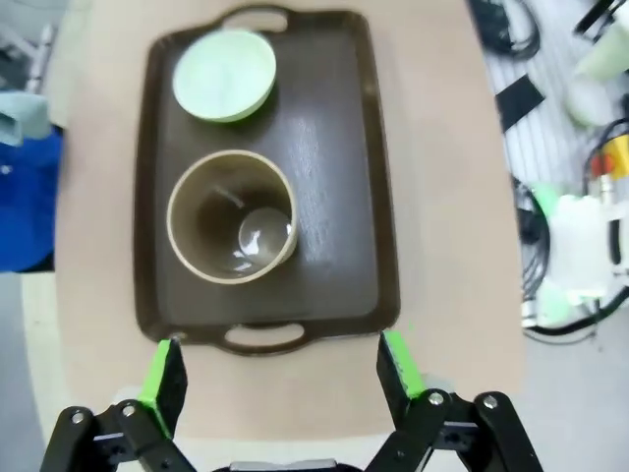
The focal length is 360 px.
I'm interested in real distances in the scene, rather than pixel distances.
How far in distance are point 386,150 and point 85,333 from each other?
0.434m

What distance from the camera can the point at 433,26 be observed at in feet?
1.325

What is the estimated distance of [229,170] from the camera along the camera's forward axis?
0.853ft

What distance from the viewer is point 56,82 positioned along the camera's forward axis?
4.601ft

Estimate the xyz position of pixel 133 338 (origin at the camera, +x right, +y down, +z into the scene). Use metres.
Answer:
(-0.211, 0.115, 0.388)

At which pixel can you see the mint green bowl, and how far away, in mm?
(224, 75), 354 mm

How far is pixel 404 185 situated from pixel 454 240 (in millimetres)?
85

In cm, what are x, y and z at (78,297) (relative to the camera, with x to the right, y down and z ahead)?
(-30.0, 7.0, 39.8)

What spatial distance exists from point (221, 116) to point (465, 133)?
0.932ft

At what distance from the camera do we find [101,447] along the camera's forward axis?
3.25 inches

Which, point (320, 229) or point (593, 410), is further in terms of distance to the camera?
point (593, 410)

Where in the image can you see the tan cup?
[231, 217]

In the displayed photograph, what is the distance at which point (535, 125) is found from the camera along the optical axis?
528mm

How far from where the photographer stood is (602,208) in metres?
0.372

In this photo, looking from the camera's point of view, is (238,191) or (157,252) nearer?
(238,191)

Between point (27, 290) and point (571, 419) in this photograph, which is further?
point (27, 290)

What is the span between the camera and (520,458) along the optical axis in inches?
2.74

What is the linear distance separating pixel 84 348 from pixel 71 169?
244mm

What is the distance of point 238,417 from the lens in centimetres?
37.4
